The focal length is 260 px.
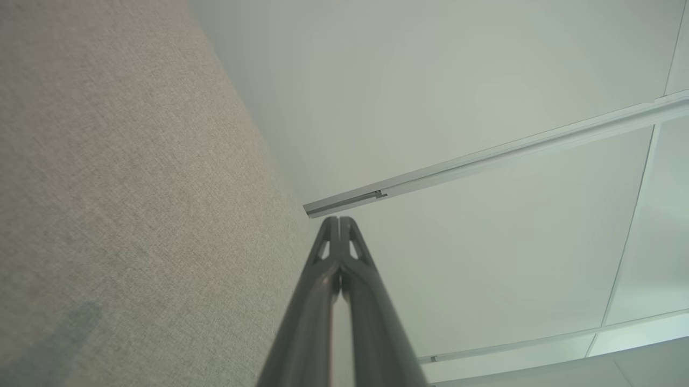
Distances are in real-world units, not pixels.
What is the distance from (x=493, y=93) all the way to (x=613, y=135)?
0.369m

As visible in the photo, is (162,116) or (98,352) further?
(162,116)

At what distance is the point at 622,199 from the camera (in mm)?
778

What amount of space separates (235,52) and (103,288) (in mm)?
576

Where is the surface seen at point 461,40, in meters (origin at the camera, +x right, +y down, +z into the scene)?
(0.253, -0.358, 0.557)

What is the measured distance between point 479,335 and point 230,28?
1451 mm

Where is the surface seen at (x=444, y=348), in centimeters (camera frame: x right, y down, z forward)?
(48.3, 68.7, 125.6)

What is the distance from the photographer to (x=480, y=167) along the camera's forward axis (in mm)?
739

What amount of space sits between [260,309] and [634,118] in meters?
0.973

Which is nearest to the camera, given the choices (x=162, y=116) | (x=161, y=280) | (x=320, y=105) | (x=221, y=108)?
(x=161, y=280)

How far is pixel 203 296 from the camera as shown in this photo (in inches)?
7.78

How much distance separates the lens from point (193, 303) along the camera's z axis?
7.40 inches

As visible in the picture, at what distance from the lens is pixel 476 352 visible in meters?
1.237

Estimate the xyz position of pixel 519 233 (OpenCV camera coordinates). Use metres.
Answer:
(0.579, 0.090, 0.861)

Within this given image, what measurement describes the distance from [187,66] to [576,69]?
2.608ft

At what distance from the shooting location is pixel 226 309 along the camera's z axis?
215 millimetres

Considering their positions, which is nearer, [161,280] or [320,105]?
[161,280]

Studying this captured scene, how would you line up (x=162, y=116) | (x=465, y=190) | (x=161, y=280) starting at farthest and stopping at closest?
(x=465, y=190), (x=162, y=116), (x=161, y=280)

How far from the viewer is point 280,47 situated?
0.558 meters

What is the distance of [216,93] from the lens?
1.020 ft

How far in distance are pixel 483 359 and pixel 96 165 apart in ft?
5.157

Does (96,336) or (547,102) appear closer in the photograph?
(96,336)

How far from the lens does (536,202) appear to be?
795mm
